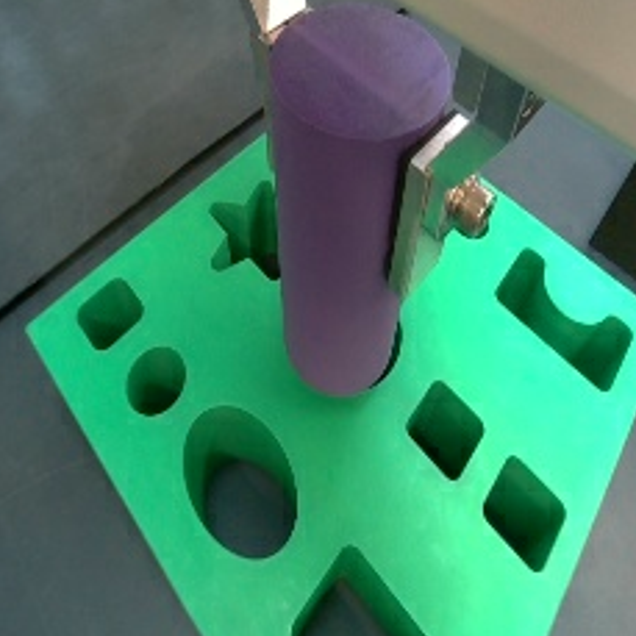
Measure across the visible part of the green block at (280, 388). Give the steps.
True size ~ 25.4 cm
Opposite edges: (59, 301), (596, 514)
Size in pixels = sqrt((596 - 59)**2 + (514 - 301)**2) = 578 px
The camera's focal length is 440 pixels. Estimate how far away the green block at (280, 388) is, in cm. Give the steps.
Depth = focal length * true size / size in pixels = 440 * 25.4 / 578 = 19.3 cm
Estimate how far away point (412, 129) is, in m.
0.108
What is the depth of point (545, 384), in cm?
20.2
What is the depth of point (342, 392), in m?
0.173
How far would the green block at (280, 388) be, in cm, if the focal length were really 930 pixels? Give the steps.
Depth = focal length * true size / size in pixels = 930 * 25.4 / 578 = 40.9 cm
